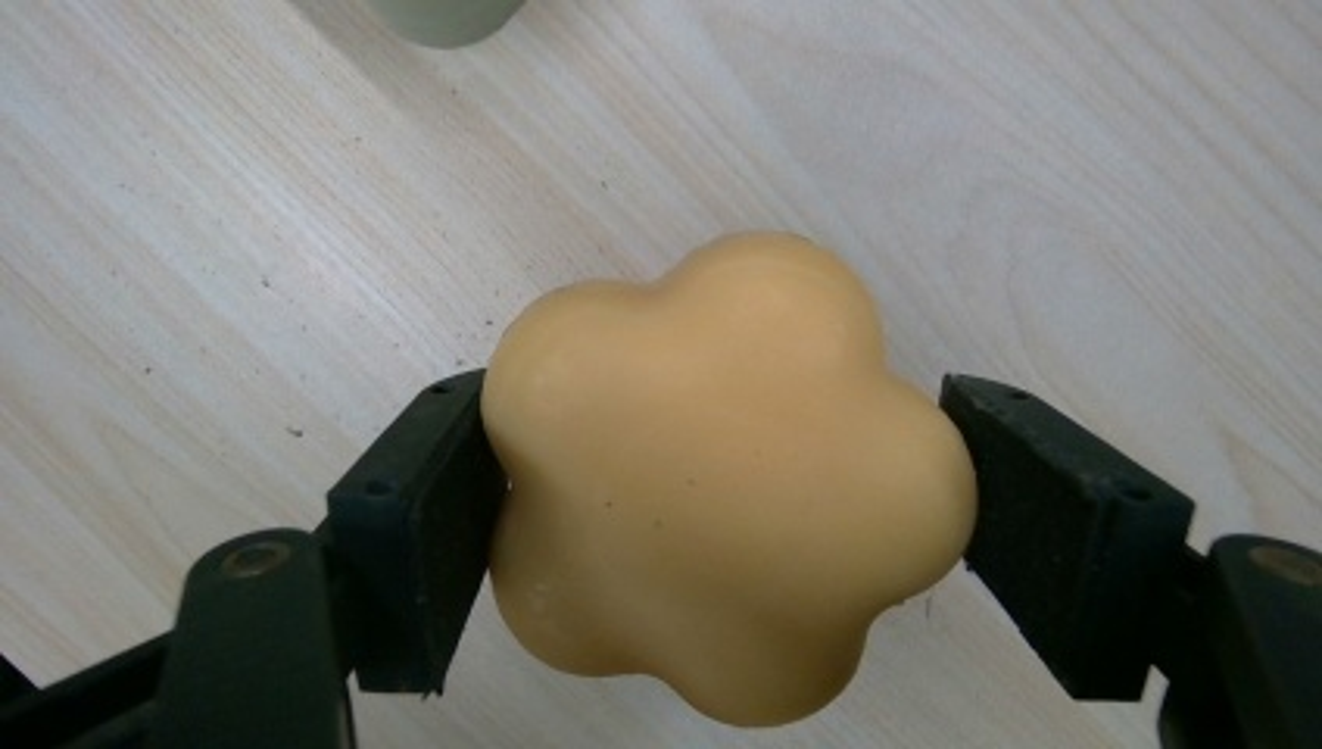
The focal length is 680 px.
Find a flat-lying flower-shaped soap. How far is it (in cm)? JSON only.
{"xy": [740, 504], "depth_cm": 7.5}
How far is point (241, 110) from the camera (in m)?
0.162
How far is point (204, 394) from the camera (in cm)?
16.9
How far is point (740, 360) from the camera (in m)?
0.076
